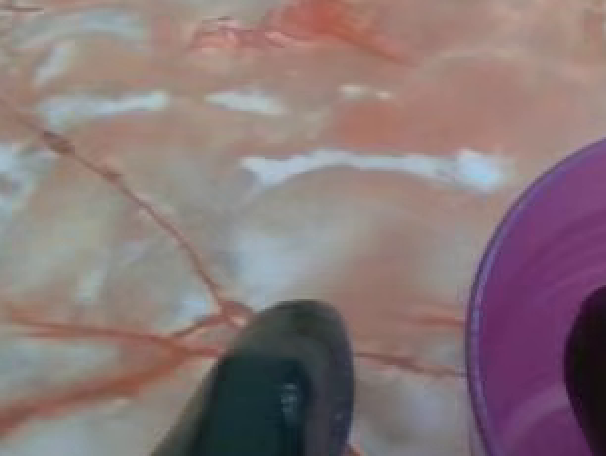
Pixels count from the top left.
> For this image, is point <329, 112> less than 10 cm away from the camera?
(1) No
(2) Yes
1
> How do point <70, 320> and point <254, 78> compare, which is closer to the camera?
(1) point <254, 78>
(2) point <70, 320>
2
> Give me the depth of point <442, 278>.
(1) 34.2 cm
(2) 20.2 cm
(3) 97.8 cm
(4) 57.8 cm
2
